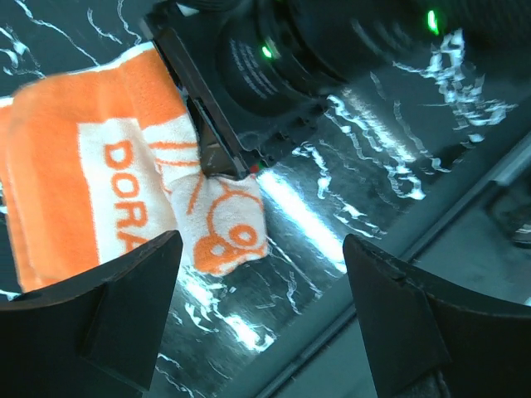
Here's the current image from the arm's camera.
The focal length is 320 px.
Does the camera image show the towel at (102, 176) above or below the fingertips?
above
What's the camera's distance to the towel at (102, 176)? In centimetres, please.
28.5 centimeters
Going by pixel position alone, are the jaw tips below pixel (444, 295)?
no
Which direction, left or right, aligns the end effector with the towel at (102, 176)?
left
